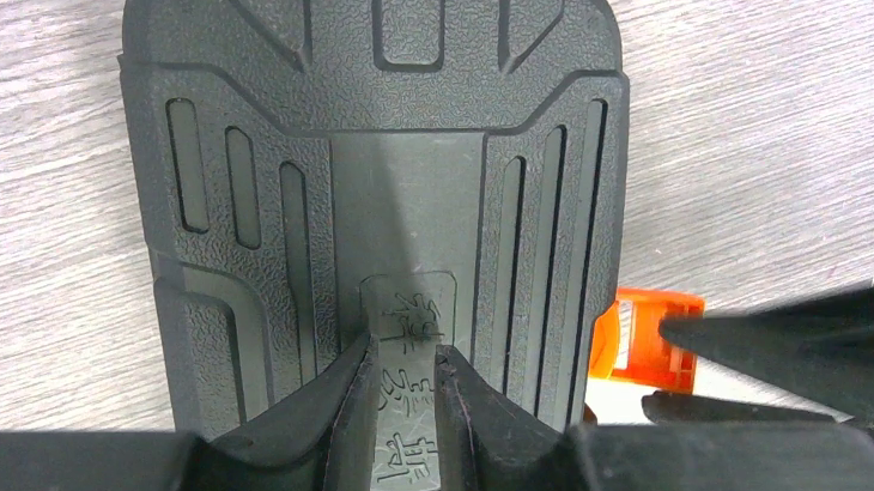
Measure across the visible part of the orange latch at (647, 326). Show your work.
True size ≈ 3.5 cm
Endpoints: (639, 383), (653, 291)
Size in pixels = √((653 − 639)² + (383 − 291)²) = 93 px
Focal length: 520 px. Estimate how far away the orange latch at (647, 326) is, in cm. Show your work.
Depth = focal length × true size ÷ size in pixels = 520 × 3.5 ÷ 93 = 19.6 cm
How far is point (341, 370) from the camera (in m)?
0.111
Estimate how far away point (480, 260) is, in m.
0.147
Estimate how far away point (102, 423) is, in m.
0.202
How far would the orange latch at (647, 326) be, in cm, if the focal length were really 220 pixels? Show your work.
Depth = focal length × true size ÷ size in pixels = 220 × 3.5 ÷ 93 = 8.3 cm
